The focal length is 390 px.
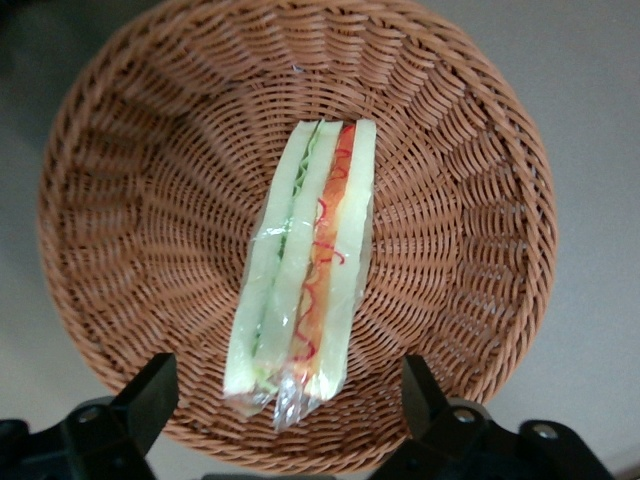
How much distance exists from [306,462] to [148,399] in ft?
0.528

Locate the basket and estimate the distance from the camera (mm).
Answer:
(120, 200), 251 mm

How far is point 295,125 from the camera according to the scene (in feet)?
0.784

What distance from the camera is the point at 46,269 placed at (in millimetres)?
230

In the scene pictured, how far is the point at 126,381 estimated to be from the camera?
253 millimetres

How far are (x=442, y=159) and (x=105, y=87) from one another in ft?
0.634

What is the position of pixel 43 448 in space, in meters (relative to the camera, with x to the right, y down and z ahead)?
(-0.067, 0.049, 0.093)

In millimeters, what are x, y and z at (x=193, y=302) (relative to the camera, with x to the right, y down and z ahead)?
(-92, 41, 276)

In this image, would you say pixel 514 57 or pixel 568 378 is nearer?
pixel 514 57

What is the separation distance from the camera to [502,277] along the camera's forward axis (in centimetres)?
22.7

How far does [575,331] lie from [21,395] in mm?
443

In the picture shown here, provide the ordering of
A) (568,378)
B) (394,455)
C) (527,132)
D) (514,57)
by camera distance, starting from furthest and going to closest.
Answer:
(568,378)
(514,57)
(527,132)
(394,455)

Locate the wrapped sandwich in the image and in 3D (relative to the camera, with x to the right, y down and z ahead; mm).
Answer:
(305,265), at (-8, 9, 170)

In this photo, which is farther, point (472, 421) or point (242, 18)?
point (242, 18)

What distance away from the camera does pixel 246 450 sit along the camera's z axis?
25.8cm

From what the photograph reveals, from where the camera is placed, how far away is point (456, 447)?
0.096m

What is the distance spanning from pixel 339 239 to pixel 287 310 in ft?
0.133

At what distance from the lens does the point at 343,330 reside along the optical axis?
0.527 feet

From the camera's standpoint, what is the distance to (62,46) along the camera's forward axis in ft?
0.820
